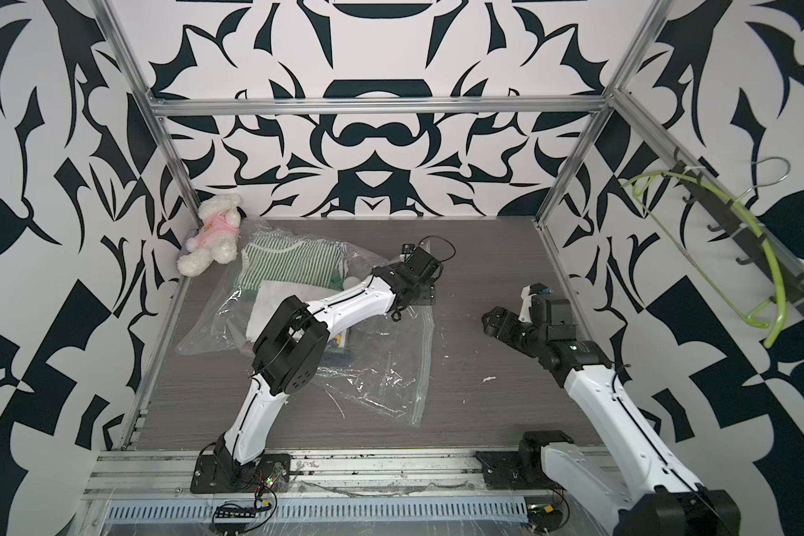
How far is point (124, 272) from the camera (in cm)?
87.5
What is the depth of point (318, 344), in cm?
51.2
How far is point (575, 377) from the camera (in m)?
0.55
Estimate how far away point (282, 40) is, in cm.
83.6
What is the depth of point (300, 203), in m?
1.22
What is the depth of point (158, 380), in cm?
90.6
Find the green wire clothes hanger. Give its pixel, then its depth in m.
(776, 336), 0.535 m
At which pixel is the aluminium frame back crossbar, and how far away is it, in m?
(232, 104), 0.956 m
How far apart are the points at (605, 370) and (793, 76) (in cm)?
54.6
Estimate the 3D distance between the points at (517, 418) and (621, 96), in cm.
82.5
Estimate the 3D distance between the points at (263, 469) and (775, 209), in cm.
103.3
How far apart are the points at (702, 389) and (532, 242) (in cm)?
59.4
